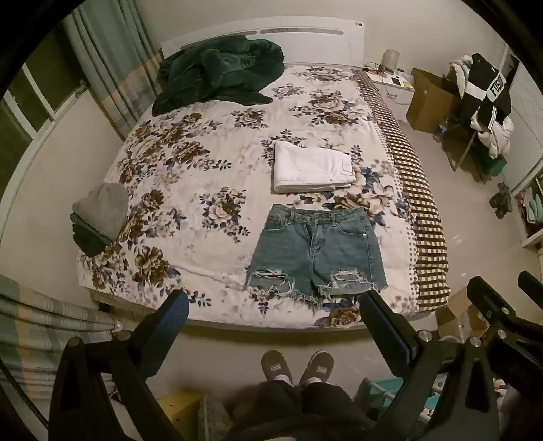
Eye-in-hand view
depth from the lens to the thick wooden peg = not in the image
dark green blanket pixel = (217, 71)
